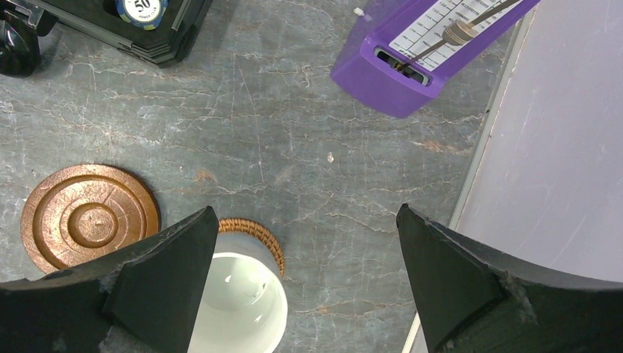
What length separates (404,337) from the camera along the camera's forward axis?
0.352 m

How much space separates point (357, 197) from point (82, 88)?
0.276m

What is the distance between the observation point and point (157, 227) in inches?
11.43

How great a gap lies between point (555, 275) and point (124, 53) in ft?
1.089

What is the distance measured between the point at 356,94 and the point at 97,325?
294 mm

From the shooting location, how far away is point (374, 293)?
0.343m

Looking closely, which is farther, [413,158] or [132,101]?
[413,158]

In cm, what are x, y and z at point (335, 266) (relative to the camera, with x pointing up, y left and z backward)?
(-9.4, -2.5, -33.4)

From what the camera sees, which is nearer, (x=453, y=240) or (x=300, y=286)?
(x=453, y=240)

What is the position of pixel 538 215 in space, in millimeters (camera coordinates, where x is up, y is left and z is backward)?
(-38, -219, -309)

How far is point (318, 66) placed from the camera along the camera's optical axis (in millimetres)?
324

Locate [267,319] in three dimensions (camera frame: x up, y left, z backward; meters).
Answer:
(-0.115, 0.036, -0.259)

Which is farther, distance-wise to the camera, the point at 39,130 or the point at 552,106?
the point at 552,106

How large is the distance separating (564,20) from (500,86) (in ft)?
0.305

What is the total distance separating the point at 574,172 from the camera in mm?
291

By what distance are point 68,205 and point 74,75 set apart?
0.377 ft

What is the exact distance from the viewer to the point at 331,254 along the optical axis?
33.3cm

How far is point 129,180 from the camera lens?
0.934ft

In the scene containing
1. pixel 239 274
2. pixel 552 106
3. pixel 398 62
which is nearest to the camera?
pixel 398 62

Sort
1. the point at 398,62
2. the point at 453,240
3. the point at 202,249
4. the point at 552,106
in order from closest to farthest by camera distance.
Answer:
1. the point at 453,240
2. the point at 202,249
3. the point at 398,62
4. the point at 552,106

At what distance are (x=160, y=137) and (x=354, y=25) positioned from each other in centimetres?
21.9

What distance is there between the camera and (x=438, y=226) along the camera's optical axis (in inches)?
4.52

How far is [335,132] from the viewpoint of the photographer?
1.081 ft
